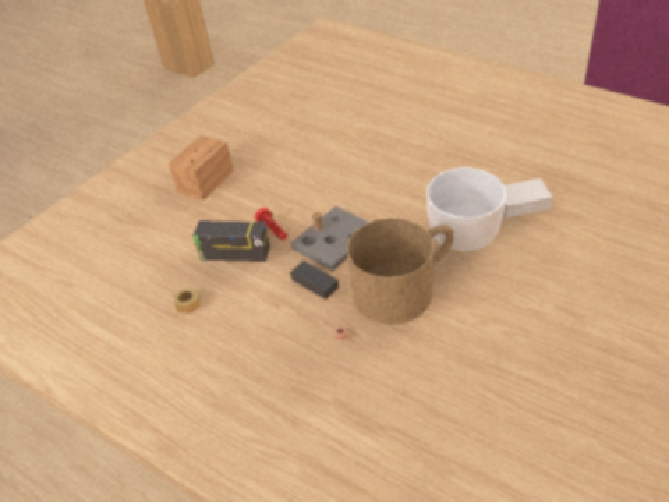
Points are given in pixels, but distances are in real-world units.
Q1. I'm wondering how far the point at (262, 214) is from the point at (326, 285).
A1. Approximately 14.8 cm

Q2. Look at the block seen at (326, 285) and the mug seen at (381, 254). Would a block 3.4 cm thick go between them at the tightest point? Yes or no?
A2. No

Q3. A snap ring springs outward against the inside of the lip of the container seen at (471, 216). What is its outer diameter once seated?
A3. Approximately 9.0 cm

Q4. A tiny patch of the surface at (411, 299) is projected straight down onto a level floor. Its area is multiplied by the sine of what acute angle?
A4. Approximately 1 deg

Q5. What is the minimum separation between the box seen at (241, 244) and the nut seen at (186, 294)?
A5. Approximately 5.6 cm

